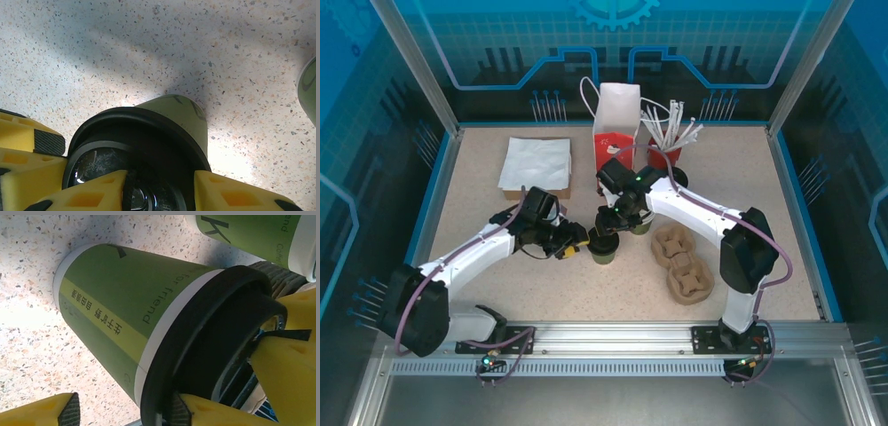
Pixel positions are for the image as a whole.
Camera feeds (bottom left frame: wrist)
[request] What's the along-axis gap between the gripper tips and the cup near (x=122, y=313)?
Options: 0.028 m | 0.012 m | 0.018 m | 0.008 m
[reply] 0.028 m
